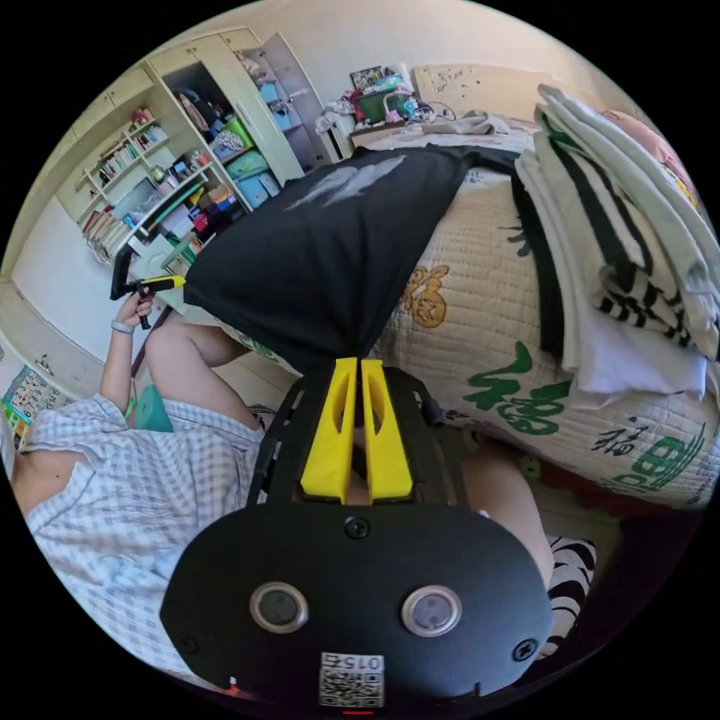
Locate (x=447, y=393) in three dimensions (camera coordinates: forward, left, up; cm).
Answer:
(30.8, -13.6, -4.3)

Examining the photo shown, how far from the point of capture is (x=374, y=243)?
29.0 cm

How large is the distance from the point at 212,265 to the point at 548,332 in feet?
2.284

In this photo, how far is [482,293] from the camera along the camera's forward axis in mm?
212

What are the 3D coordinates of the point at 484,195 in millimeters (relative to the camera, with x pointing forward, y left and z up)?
(277, -234, 317)

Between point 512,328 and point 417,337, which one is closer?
point 512,328

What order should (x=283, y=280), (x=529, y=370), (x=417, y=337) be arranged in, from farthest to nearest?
(x=283, y=280) → (x=417, y=337) → (x=529, y=370)

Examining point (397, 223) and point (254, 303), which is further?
point (254, 303)

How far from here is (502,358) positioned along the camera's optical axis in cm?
21.3

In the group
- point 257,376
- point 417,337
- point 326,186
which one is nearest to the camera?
point 417,337

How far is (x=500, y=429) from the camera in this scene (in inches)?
12.28

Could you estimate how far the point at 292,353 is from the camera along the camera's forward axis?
38.8cm

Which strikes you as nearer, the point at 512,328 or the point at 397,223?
the point at 512,328

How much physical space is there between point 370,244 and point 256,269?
0.857 feet

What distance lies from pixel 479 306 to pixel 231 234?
664 mm

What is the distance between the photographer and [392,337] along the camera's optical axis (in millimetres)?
298

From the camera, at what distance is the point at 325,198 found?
1.454 feet

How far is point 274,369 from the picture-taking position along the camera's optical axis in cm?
109.4

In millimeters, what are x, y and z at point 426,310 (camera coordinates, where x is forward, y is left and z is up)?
(250, -84, 68)

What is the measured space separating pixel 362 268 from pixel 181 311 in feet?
9.071

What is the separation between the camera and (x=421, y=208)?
296 mm

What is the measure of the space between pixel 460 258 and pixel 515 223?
0.137m

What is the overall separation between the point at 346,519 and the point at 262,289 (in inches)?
17.27
